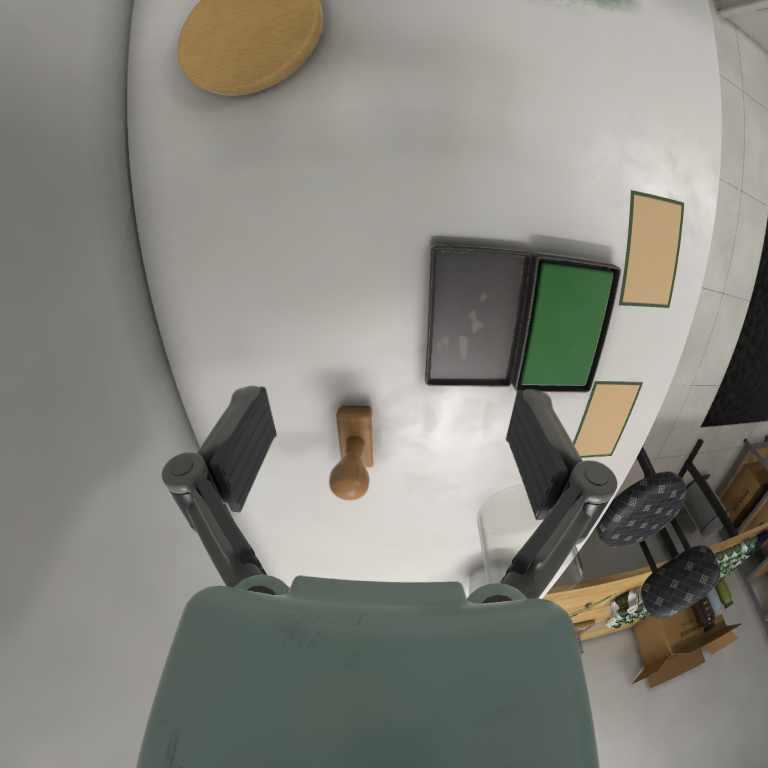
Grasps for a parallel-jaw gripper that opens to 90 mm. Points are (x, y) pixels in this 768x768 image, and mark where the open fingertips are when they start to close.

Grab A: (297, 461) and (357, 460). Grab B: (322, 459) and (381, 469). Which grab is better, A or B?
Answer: B

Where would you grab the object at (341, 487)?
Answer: [[320, 465], [384, 468]]

